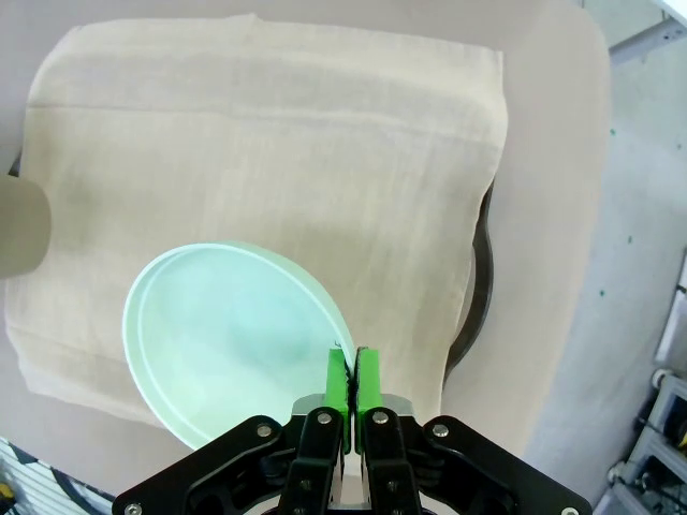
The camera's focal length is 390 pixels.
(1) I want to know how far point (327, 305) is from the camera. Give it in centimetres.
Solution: 13.7 cm
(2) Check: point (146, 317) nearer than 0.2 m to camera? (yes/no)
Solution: yes
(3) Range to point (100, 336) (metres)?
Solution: 0.295 m
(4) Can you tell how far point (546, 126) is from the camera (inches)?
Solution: 11.0 in
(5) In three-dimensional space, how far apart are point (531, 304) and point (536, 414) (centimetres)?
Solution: 11.2 cm
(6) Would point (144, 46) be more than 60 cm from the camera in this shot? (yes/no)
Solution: no
